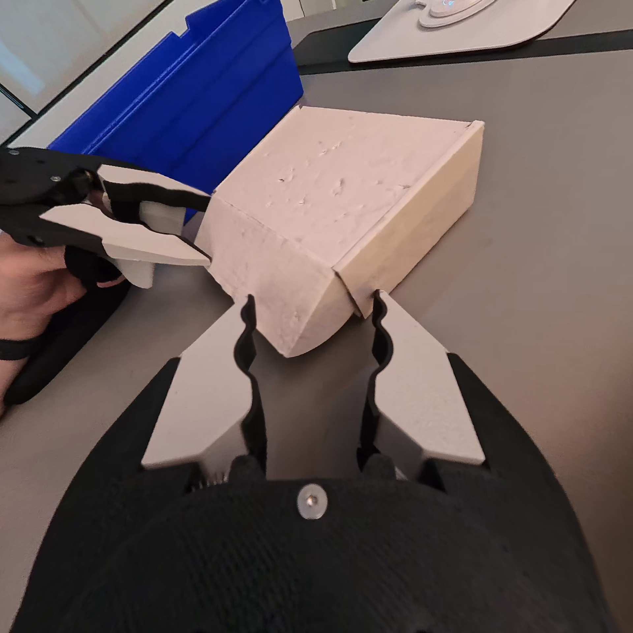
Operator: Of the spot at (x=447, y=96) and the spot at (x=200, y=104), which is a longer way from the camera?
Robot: The spot at (x=200, y=104).
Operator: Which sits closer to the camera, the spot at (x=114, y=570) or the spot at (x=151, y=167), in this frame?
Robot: The spot at (x=114, y=570).
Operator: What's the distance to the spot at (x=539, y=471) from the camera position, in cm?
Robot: Approx. 5.8 cm.
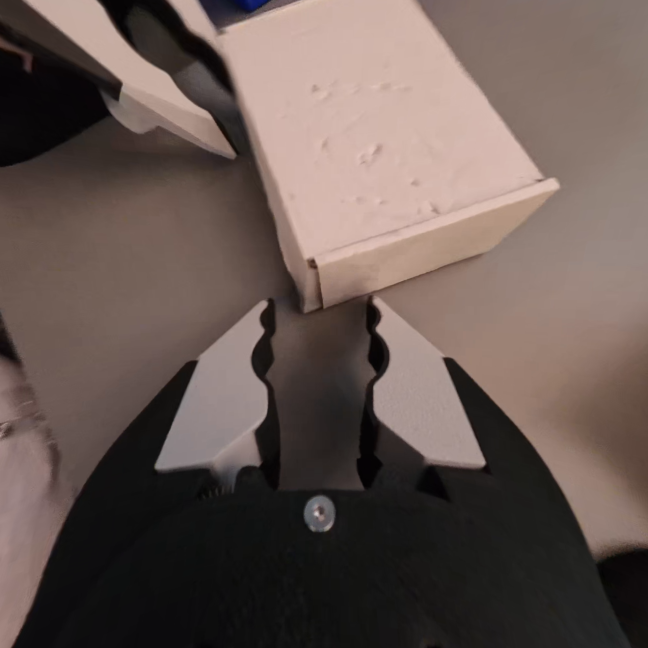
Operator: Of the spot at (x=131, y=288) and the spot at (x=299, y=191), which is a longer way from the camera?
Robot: The spot at (x=131, y=288).
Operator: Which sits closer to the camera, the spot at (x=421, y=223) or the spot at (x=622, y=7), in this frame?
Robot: The spot at (x=421, y=223).
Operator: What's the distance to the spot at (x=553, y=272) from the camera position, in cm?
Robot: Approx. 15.7 cm.
